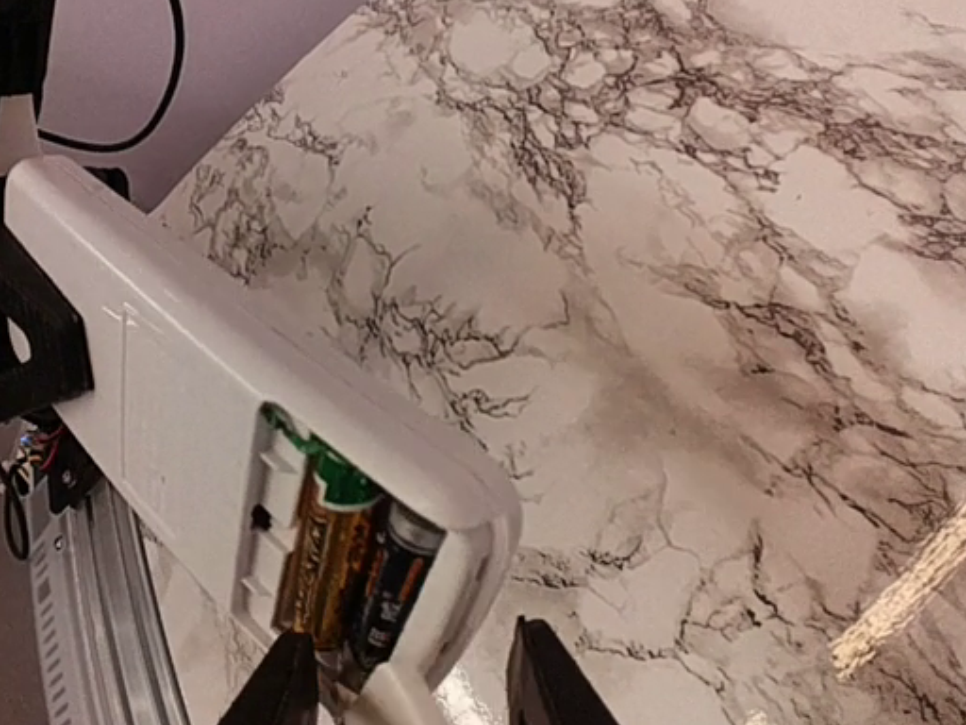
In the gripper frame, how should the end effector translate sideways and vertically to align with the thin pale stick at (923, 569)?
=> Move the gripper 15.4 cm right and 3.9 cm down.
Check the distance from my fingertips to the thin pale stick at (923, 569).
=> 16.3 cm, roughly.
